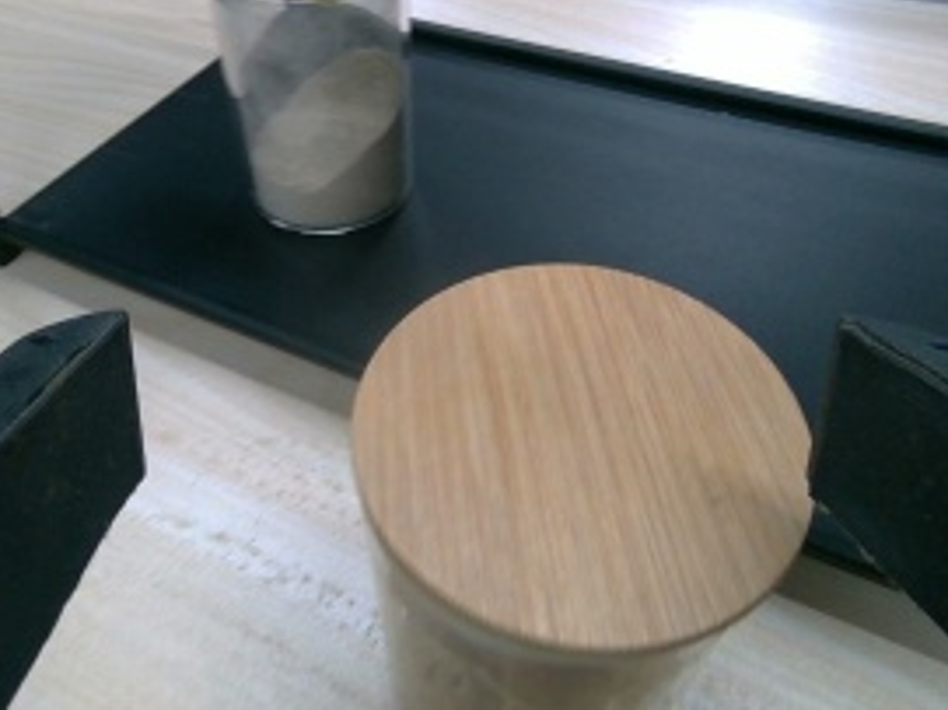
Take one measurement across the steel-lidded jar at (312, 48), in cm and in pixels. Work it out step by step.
Actual size ≈ 6.7 cm
Endpoints: (223, 57), (404, 39)
Size in the image = √((404 - 223)² + (57 - 39)²) = 182 px
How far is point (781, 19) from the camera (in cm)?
47.0
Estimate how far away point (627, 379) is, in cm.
16.6
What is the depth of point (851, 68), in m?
0.42
